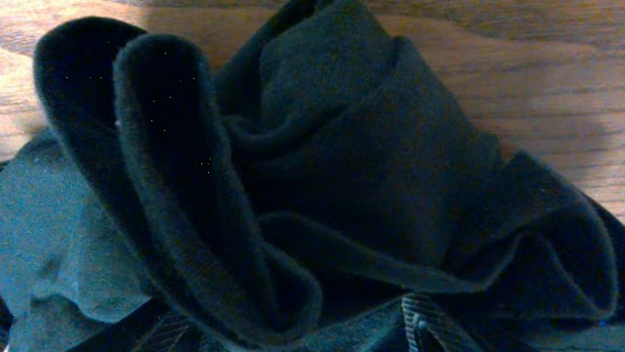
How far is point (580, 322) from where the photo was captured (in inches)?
2.99

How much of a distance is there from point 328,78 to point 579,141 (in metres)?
0.07

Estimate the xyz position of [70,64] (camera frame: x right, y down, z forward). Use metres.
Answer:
(-0.049, -0.023, 0.065)

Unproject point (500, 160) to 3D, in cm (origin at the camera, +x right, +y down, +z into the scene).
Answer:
(5.1, -0.4, 8.4)

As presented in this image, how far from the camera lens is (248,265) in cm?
5.7

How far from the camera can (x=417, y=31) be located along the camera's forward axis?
0.08 metres

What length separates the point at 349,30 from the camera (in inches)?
2.67

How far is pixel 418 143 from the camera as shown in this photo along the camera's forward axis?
0.236 feet

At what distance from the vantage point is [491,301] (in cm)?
7.8

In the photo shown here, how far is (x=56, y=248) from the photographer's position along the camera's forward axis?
0.09m

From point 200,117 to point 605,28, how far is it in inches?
3.81

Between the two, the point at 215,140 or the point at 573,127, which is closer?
the point at 215,140

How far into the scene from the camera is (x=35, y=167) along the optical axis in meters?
0.09

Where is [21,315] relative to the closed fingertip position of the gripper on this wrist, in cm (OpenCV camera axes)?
(-9.8, 1.3, 1.2)

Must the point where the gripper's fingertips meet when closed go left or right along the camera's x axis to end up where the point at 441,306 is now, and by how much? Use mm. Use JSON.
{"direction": "right", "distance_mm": 33}

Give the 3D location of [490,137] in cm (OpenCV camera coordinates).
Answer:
(4.9, -1.0, 8.5)

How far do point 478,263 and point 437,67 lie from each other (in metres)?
0.05

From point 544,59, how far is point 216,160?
0.08m

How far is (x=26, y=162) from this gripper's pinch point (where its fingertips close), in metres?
0.09

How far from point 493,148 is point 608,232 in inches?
1.33

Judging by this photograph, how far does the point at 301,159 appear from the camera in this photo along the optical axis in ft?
0.23
